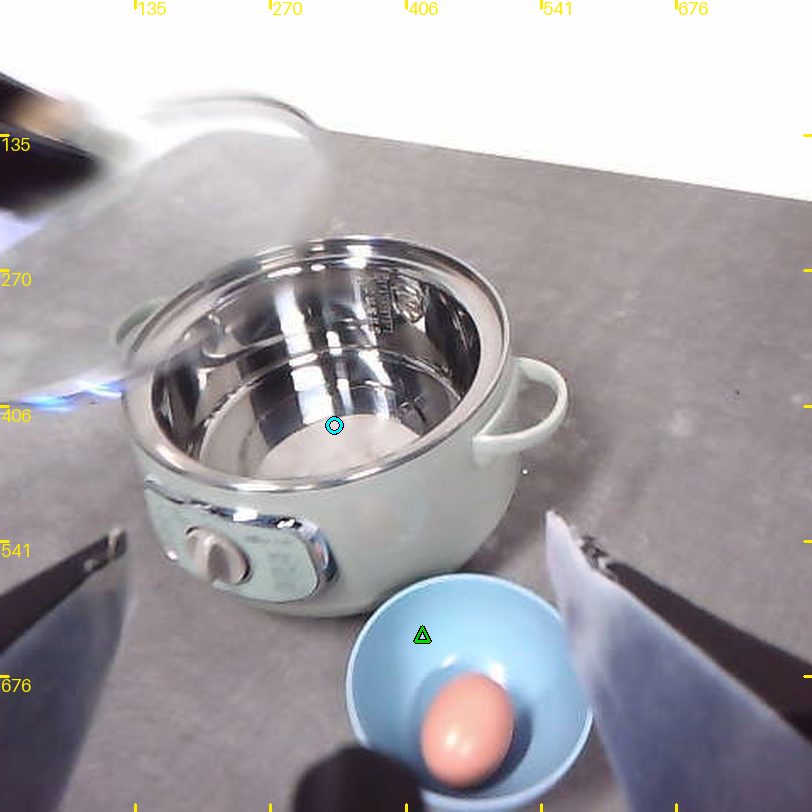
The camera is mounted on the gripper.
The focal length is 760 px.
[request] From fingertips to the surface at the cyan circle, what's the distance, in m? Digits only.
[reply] 0.432
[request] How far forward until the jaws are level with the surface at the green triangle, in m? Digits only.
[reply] 0.230
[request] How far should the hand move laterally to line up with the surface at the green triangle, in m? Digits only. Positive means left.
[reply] -0.042
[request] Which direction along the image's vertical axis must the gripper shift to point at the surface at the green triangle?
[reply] down
